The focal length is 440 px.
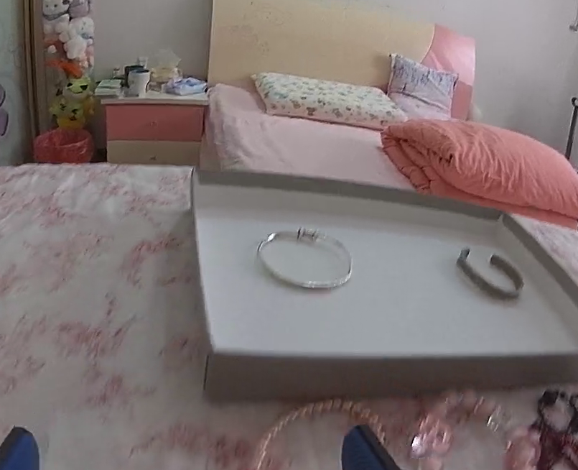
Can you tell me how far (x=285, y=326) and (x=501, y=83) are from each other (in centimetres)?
285.1

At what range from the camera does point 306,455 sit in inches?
7.20

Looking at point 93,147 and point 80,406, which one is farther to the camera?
point 93,147

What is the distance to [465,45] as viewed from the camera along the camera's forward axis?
2.268 m

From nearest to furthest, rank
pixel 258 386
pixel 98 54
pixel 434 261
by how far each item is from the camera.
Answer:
pixel 258 386 → pixel 434 261 → pixel 98 54

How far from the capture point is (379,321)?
27.8 centimetres

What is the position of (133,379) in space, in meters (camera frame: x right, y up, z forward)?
(-0.075, -0.070, 0.198)

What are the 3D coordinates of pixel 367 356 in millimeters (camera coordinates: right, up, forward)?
(38, -54, 198)

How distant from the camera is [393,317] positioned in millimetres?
286

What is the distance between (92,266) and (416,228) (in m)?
0.288

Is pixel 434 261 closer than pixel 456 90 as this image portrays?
Yes

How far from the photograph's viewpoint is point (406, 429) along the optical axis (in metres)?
0.208

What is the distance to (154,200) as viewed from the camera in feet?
1.198

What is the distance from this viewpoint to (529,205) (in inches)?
50.86

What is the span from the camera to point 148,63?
2.009 m

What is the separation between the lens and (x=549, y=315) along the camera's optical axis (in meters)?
0.341

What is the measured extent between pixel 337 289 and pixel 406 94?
84.45 inches

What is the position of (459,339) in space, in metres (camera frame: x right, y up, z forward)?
(0.119, -0.065, 0.282)

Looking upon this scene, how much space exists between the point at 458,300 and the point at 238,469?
0.223 meters

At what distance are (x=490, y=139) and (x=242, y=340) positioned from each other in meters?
1.366

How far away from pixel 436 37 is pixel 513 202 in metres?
1.371

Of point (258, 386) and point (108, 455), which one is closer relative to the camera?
point (108, 455)

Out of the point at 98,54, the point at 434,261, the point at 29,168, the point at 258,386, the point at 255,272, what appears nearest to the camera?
the point at 258,386
